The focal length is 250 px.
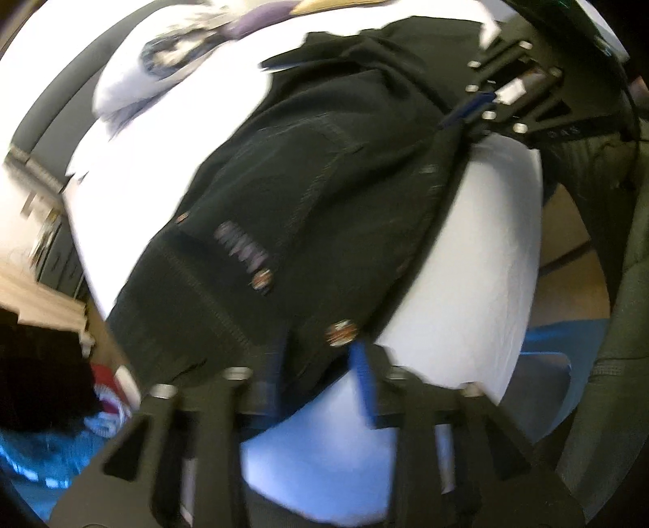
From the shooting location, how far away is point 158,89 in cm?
74.7

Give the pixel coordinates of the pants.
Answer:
(324,194)
